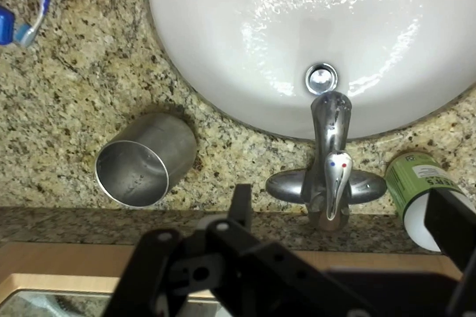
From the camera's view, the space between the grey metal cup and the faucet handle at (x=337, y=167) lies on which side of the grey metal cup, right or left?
Right

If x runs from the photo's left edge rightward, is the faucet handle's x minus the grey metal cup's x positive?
Yes

